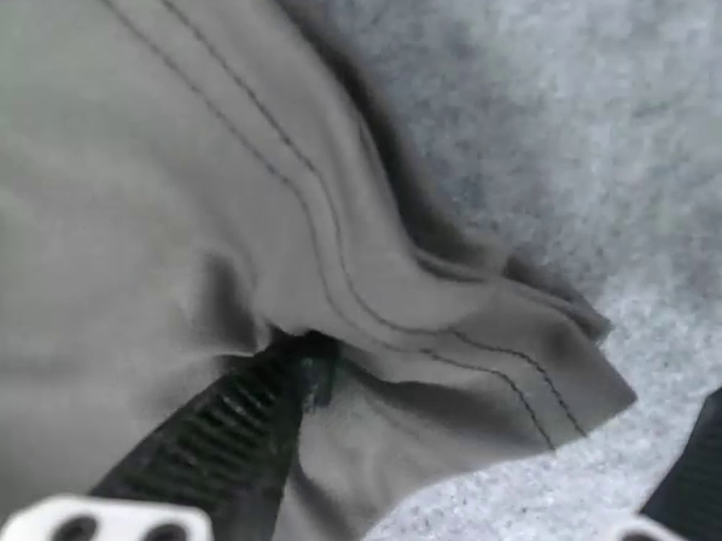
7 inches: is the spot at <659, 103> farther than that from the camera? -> No.
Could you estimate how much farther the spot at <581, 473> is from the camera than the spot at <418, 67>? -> 1.9 inches.
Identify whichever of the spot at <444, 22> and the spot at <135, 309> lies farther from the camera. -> The spot at <135, 309>.
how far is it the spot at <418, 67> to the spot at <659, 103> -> 1.6 inches.
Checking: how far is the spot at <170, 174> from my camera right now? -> 4.0 inches.
